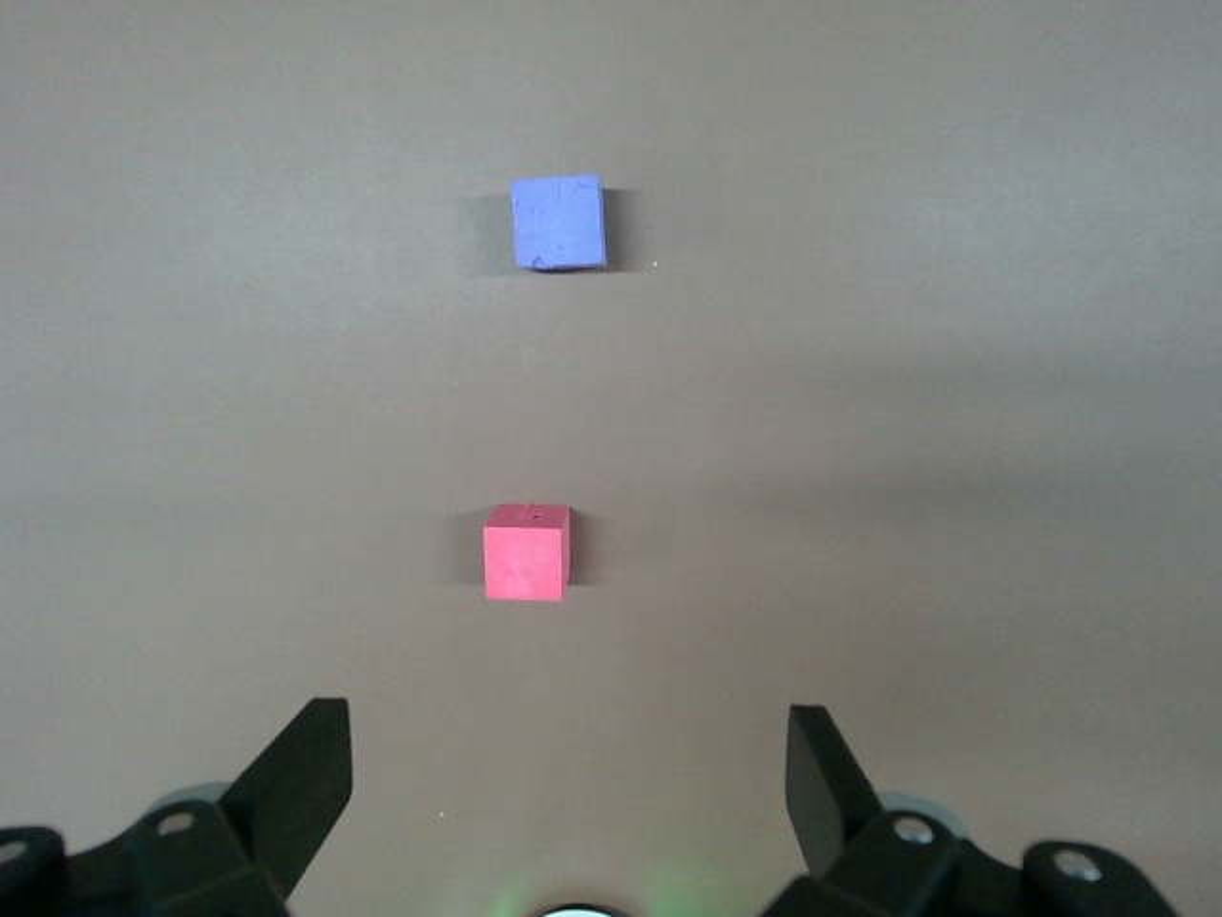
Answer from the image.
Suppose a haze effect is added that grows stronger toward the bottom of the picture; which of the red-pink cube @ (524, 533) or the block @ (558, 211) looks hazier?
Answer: the red-pink cube
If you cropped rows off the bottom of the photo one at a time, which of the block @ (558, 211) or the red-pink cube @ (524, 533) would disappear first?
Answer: the red-pink cube
